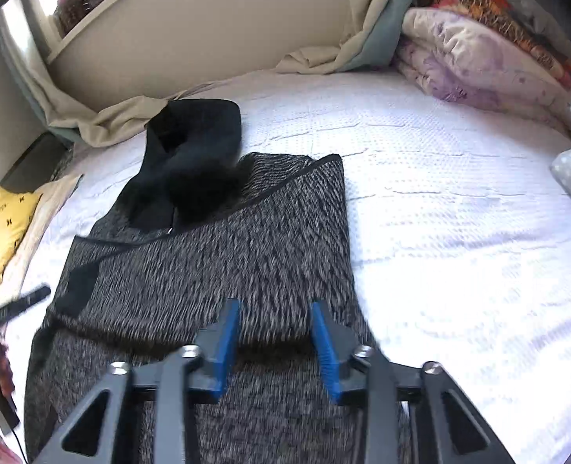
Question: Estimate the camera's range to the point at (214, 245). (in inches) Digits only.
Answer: 9.5

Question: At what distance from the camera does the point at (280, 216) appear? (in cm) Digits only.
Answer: 23.2

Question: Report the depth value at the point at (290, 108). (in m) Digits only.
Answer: 0.418

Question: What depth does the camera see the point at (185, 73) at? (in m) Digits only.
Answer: 0.633

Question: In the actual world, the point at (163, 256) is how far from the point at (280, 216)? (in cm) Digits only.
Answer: 14.3

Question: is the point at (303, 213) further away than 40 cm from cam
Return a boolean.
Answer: False

